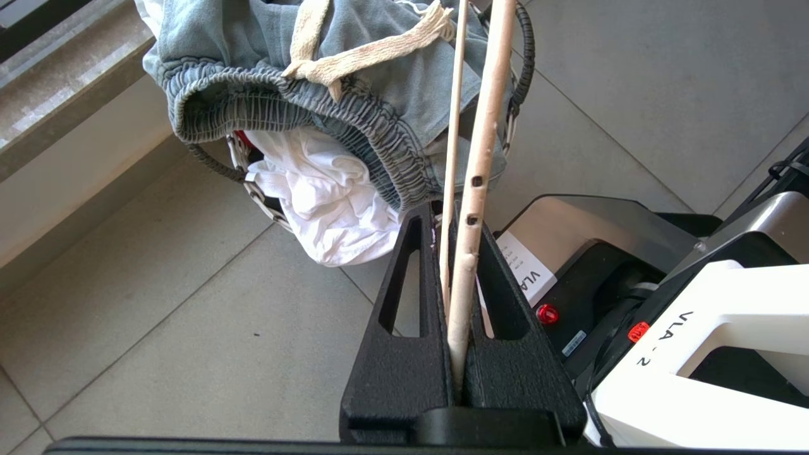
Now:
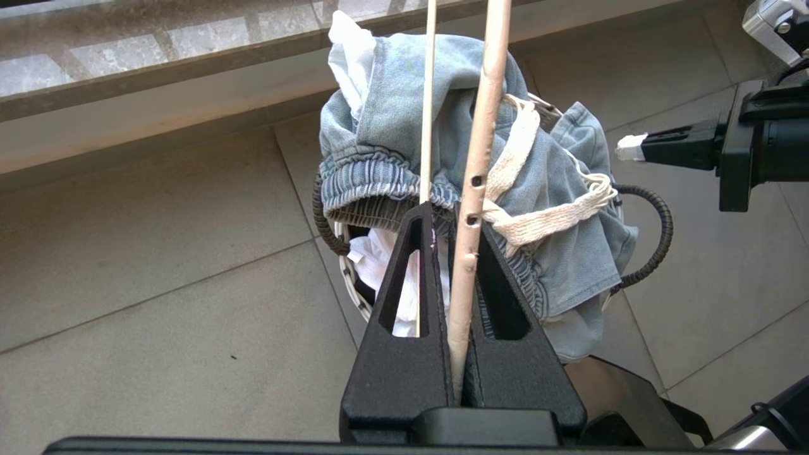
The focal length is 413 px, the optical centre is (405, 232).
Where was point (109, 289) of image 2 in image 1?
[140, 314]
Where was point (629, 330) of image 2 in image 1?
[637, 175]
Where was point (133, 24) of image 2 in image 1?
[36, 80]
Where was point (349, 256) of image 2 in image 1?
[247, 179]
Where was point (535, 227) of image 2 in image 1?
[346, 62]
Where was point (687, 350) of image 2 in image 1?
[716, 171]
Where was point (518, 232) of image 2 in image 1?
[326, 71]
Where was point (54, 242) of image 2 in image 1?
[87, 292]
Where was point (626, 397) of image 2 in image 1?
[607, 222]
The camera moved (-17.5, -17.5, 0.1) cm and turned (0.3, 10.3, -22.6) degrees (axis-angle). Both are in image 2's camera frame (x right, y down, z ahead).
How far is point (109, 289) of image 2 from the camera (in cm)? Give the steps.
Match in image 1: (140, 314)
Lens distortion: small
Without the rotation = (140, 314) rotated by (-0.3, -10.3, 22.6) degrees = (7, 188)
Parallax in x = 7 - 109 = -102 px
Pixels from centre = 7 - 405 = -398 px
Depth = (focal length × move right - pixels from centre × move ahead) / parallax = (413 × (-17.5) - (-398) × 0.1) / (-102) = (-7227.5 - (-39.8)) / (-102) = -7187.7 / (-102) = 70.5 cm
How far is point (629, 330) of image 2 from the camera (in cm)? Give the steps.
Match in image 1: (637, 175)
Lens distortion: small
Without the rotation = (637, 175) rotated by (-0.3, -10.3, 22.6) degrees = (552, 254)
Parallax in x = 552 - 629 = -77 px
Pixels from centre = 552 - 405 = 147 px
Depth = (focal length × move right - pixels from centre × move ahead) / parallax = (413 × (-17.5) - 147 × 0.1) / (-77) = (-7227.5 - 14.7) / (-77) = -7242.2 / (-77) = 94.1 cm
